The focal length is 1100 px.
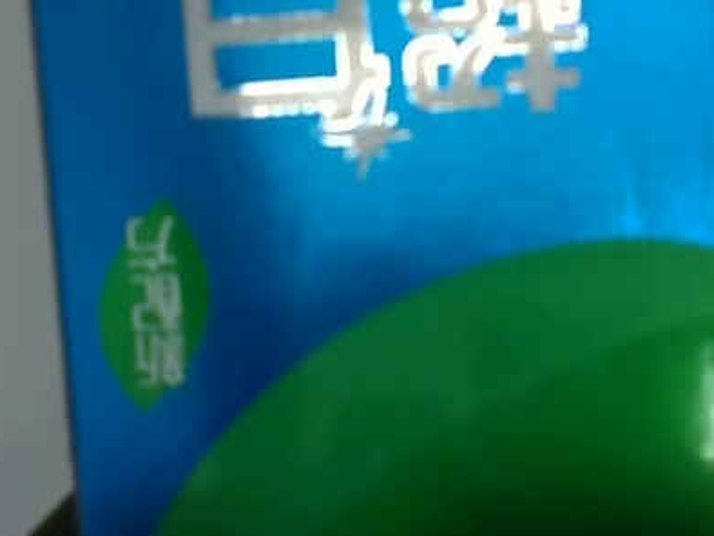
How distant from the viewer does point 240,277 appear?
0.268 feet

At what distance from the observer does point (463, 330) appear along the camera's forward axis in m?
0.082

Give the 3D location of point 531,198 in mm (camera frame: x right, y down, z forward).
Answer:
(13, -5, 81)

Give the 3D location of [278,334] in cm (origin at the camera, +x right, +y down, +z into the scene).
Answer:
(-0.6, 0.5, 8.2)

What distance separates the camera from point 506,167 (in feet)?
0.266

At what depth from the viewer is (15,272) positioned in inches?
7.16

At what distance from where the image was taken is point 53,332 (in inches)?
7.16

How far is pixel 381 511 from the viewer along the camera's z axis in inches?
3.27

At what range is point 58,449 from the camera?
182 millimetres

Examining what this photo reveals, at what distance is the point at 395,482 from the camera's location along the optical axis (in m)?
0.083

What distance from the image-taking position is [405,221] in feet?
0.267
